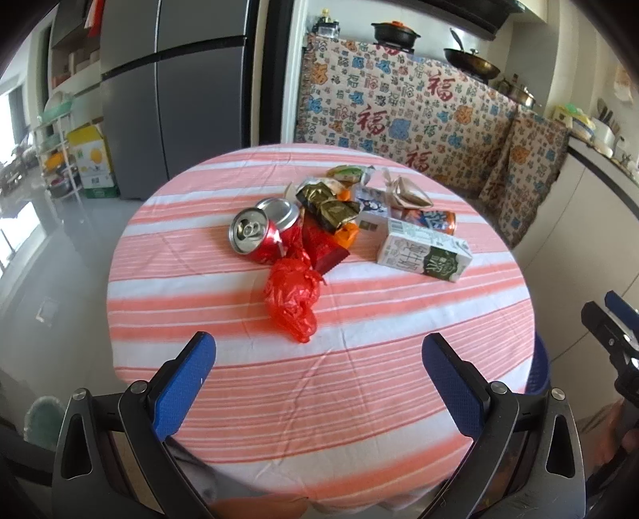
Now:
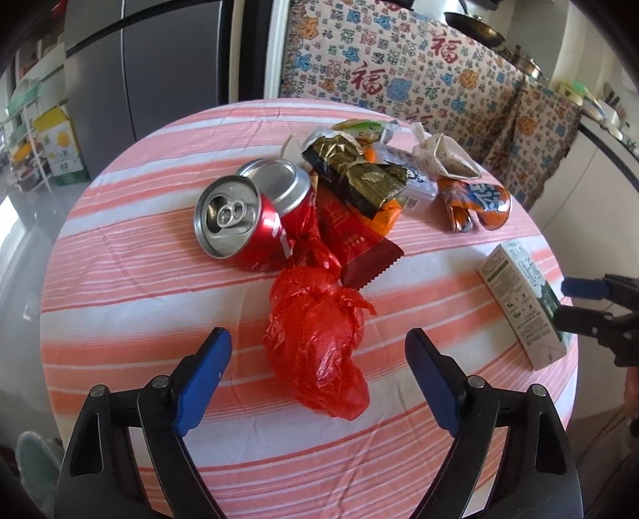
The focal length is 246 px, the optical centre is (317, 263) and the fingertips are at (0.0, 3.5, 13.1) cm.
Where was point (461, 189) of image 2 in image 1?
[414, 215]
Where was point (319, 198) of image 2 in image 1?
[305, 223]
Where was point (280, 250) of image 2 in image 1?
[278, 252]
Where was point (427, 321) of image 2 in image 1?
[370, 300]
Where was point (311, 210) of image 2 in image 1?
[298, 229]
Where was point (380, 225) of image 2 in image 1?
[342, 239]
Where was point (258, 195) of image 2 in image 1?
[267, 219]
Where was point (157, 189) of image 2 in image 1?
[201, 211]
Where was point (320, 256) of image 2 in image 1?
[302, 254]
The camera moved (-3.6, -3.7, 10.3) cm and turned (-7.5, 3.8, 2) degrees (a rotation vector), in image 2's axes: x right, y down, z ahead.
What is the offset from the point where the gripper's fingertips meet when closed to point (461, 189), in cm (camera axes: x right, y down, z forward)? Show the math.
In image 1: (414, 215)
Lens distortion: too large to triangulate
Depth ~ 20.8 cm
Right of the camera ~ 14.5 cm
Down from the camera ~ -7.4 cm
From the fingertips = (right, down, depth) - fingertips = (14.5, -7.4, 20.8) - (0.0, 3.5, 13.1) = (14.5, -10.9, 7.7) cm
Between the fingers? no
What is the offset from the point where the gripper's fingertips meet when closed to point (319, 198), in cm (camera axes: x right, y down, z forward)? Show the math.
In image 1: (305, 223)
Lens distortion: small
Without the rotation = (305, 223) rotated by (7.5, -3.8, -2) degrees = (286, 189)
Disparity in x = 286 - 319 = -33 px
Pixels from centre = 286 - 317 = -31 px
Depth = (focal length * move right - pixels from centre * move ahead) / disparity = (246 * (-3.6) - (-31) * 10.3) / (-33) = (-885.6 - (-319.3)) / (-33) = -566.3 / (-33) = 17.2 cm
Right of the camera ~ 0.2 cm
Down from the camera ~ -4.7 cm
From the fingertips = (right, down, depth) - fingertips = (0.2, -4.7, 17.2) - (0.0, 3.5, 13.1) = (0.2, -8.2, 4.1) cm
Between the fingers? no
